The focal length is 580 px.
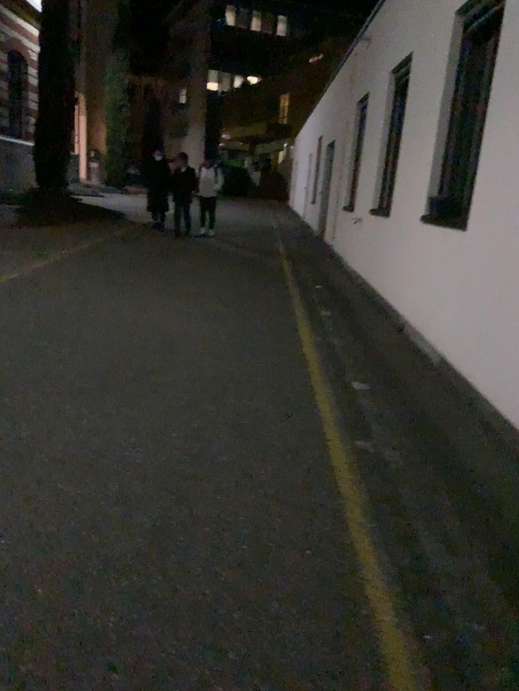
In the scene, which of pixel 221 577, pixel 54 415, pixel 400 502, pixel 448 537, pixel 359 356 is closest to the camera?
pixel 221 577

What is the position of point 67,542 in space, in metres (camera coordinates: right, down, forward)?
(-0.71, 0.76, 2.13)

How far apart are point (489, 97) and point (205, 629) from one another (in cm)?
371

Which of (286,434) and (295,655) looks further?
(286,434)

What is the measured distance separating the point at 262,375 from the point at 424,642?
2.44 m

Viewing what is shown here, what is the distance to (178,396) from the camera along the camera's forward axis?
3609 millimetres

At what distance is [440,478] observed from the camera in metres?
2.81

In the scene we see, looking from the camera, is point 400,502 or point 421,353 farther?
point 421,353

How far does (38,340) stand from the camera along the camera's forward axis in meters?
4.34

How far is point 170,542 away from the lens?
220cm

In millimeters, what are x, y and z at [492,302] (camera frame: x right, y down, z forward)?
(1490, -227, 3672)

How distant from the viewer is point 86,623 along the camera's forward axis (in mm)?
1779

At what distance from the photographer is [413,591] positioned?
2.07m

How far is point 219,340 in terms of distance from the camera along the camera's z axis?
4.82 meters

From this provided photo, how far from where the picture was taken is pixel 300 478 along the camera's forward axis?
9.12 ft

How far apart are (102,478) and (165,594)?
80cm

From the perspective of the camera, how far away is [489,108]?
387 centimetres

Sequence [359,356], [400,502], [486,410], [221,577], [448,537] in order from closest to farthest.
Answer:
[221,577], [448,537], [400,502], [486,410], [359,356]

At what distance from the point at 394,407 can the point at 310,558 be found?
168cm

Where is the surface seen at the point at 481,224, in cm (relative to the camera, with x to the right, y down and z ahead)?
(151, -77, 389)

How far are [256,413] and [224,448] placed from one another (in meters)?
0.52

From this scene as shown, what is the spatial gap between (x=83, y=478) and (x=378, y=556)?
4.31 ft
